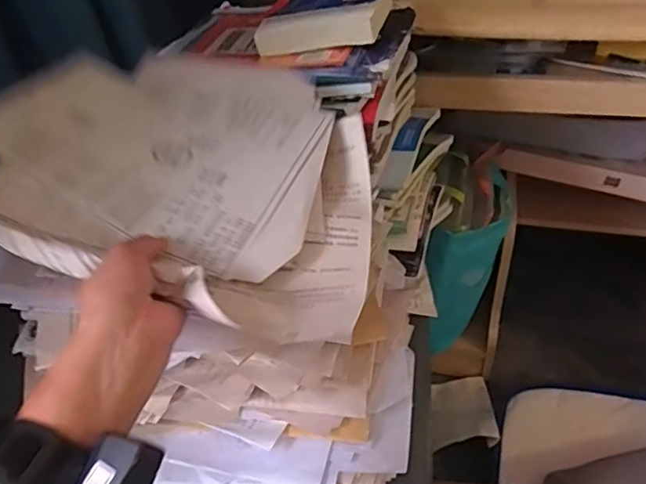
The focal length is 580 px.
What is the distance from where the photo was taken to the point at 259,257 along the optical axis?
0.435 meters

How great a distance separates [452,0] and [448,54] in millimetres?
77

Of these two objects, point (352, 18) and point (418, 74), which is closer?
point (352, 18)

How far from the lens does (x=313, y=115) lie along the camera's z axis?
1.709 feet

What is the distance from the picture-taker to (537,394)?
1.048m

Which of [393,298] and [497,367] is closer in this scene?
[393,298]

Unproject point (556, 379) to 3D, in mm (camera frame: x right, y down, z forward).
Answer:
(468, 276, 1160)

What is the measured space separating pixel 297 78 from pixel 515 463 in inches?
28.79

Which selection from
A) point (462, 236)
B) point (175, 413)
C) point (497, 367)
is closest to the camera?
point (175, 413)

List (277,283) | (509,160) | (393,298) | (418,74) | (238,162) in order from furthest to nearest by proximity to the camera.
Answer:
(509,160) > (418,74) > (393,298) > (238,162) > (277,283)

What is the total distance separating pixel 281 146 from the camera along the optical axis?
492 millimetres

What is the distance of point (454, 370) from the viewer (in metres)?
1.108

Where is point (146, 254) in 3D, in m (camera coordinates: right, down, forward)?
(-0.122, 0.008, 0.399)

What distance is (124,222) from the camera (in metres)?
0.471

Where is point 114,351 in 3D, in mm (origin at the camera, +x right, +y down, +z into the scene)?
(-124, 65, 344)

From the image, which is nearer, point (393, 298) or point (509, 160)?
point (393, 298)

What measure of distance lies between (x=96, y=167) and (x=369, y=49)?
0.286 metres

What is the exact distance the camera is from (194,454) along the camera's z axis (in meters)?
0.564

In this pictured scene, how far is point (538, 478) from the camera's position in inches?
36.14

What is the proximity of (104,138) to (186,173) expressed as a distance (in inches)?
3.14

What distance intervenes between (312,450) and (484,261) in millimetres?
525

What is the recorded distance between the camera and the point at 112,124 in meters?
0.513

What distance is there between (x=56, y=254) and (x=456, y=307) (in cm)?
73.2
